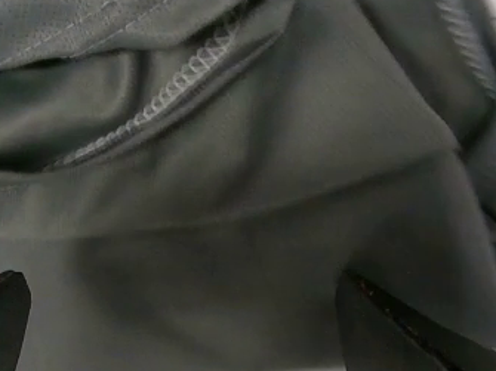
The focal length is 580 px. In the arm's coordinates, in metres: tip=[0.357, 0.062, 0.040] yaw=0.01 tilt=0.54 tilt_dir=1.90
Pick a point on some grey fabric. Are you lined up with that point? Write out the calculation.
Grey fabric: at (111, 80)
Spot straight below the gripper: (201, 248)
Offset right in the picture ~ -0.019 m
Offset up in the picture ~ 0.050 m
Picture right, in the arm's axes = (cos(yaw), sin(yaw)) = (cos(0.01), sin(0.01)) = (1.000, 0.010)
Picture up, in the arm's axes = (-sin(yaw), cos(yaw)) = (-0.010, 1.000)
Move = offset right * picture right + offset up * picture up = -0.019 * (1.000, 0.010) + 0.050 * (-0.010, 1.000) = (-0.019, 0.050) m
New position = tip + move = (0.357, 0.062) + (-0.019, 0.050) = (0.338, 0.112) m
Distance to move = sqrt((-0.019)**2 + 0.050**2) = 0.053 m
Lined up (within 0.02 m)? 0.053 >= 0.02, so no
